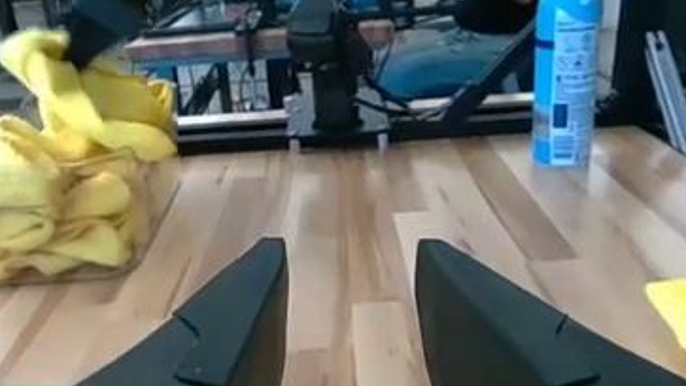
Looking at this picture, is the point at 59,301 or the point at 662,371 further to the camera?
the point at 59,301

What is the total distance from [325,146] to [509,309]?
687 millimetres

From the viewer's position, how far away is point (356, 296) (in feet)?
1.478

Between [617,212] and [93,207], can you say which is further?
[617,212]

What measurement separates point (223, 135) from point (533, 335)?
0.728 m

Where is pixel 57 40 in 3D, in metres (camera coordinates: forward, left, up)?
(0.474, 0.231, 0.123)

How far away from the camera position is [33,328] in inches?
16.94

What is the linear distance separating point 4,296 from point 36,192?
0.091 meters

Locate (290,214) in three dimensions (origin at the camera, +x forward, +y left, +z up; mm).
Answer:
(584, 51, -20)

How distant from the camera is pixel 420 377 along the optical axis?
1.209 feet

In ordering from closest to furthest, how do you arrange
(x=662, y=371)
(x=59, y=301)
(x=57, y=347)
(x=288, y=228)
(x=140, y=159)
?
(x=662, y=371), (x=57, y=347), (x=59, y=301), (x=140, y=159), (x=288, y=228)

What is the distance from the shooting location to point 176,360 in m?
0.064

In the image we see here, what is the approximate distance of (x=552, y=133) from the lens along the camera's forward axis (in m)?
0.637

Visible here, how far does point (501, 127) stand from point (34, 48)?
531 millimetres

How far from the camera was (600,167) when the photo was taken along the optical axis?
650mm

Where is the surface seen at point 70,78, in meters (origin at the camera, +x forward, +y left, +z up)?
(0.480, 0.222, 0.093)

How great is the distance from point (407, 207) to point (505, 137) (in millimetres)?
226

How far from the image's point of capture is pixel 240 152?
2.513 feet

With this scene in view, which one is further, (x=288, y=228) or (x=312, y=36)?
(x=312, y=36)

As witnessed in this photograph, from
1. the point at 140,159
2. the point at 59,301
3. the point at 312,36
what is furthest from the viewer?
the point at 312,36

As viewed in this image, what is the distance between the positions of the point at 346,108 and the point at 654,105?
362 mm

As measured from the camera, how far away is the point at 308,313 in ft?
1.429

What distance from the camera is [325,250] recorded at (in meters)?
0.517
